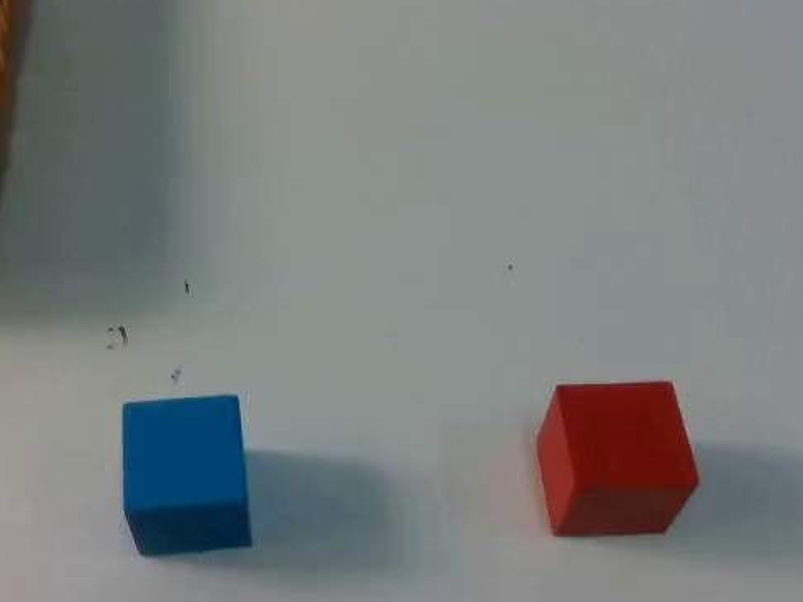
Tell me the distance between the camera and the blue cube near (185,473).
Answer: about 41.0 cm
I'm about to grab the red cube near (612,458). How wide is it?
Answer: about 6.9 cm
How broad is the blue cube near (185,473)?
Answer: about 4.9 cm
